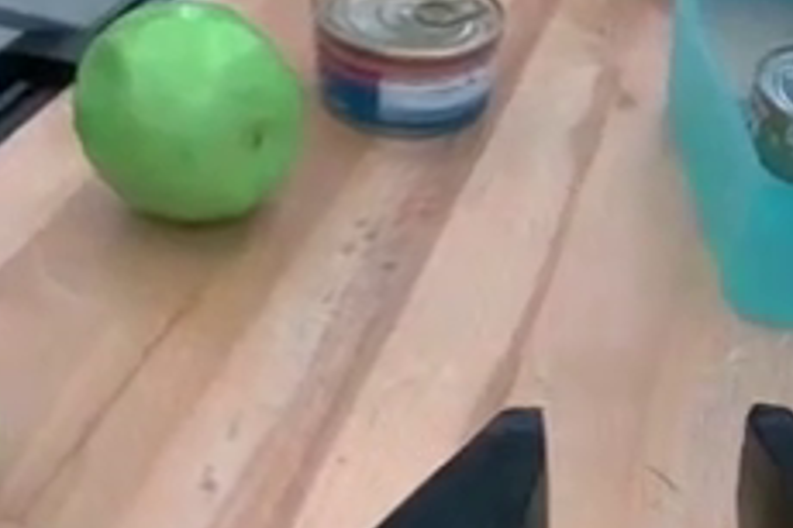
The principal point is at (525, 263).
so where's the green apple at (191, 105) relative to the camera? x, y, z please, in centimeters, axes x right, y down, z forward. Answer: (-11.7, -5.5, 38.6)
